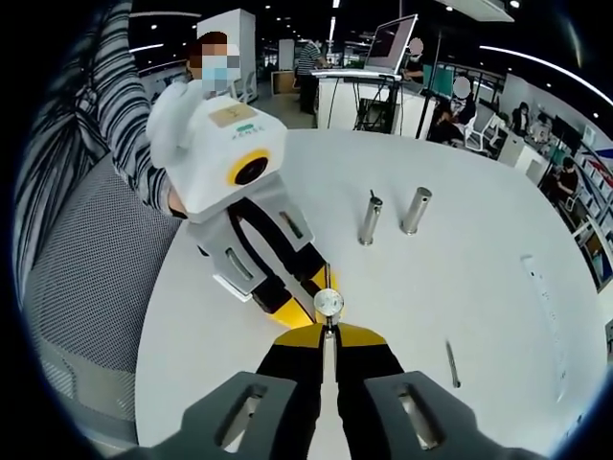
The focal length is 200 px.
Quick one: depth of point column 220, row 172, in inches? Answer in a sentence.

Point column 220, row 172 is at a depth of 3.4 inches.

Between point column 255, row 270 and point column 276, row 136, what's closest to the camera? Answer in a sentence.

Between point column 255, row 270 and point column 276, row 136, the lens is nearest to point column 276, row 136.

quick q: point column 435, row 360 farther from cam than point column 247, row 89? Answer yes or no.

no

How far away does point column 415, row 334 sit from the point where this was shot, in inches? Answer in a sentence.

The picture puts point column 415, row 334 at a depth of 6.5 inches.

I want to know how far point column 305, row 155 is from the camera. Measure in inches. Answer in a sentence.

Point column 305, row 155 is at a depth of 15.2 inches.

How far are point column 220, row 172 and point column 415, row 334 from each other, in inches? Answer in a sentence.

Point column 220, row 172 and point column 415, row 334 are 8.1 inches apart.

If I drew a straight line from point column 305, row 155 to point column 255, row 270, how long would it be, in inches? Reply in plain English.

Straight-line distance, point column 305, row 155 to point column 255, row 270: 12.3 inches.

